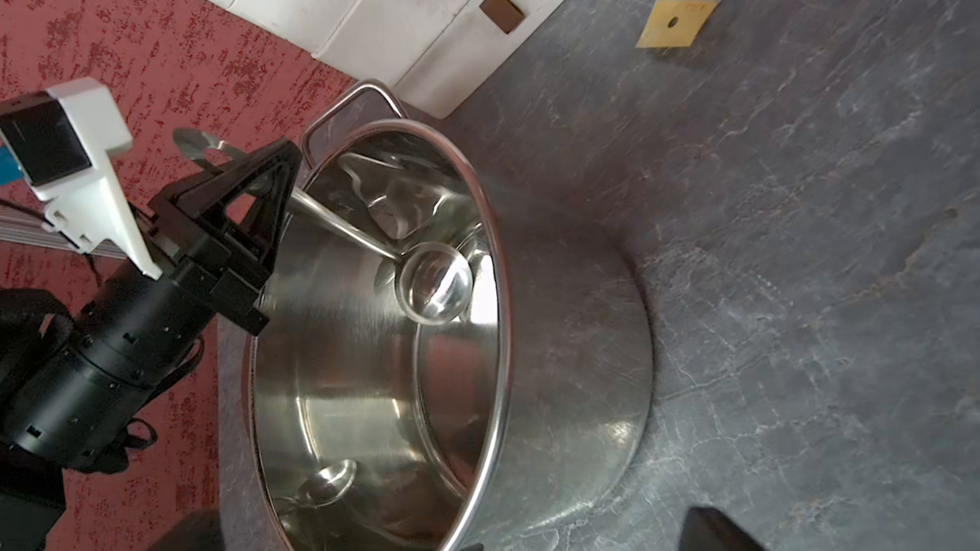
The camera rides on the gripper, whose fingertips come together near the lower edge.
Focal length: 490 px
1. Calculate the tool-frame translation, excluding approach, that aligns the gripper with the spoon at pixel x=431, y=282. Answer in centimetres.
left: 1.5, then down: 12.7
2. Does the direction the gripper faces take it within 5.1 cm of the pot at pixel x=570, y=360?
no
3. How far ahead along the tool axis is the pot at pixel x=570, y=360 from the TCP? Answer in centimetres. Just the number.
13.5
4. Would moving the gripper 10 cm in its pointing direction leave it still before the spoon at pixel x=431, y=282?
yes
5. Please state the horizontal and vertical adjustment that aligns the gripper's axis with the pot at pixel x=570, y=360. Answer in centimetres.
right: 6.1, then down: 6.1
